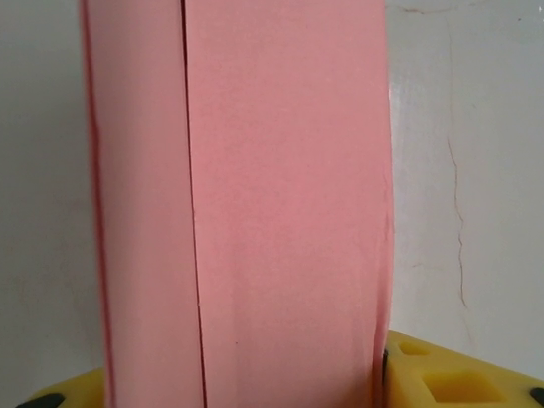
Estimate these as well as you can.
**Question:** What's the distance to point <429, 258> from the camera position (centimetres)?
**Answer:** 21.4

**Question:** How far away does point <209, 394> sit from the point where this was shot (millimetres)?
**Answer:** 68

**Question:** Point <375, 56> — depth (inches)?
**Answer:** 2.9

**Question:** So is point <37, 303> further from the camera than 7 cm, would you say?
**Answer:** Yes.

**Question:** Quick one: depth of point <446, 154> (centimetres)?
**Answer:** 22.1

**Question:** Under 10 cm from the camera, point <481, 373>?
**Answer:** Yes.

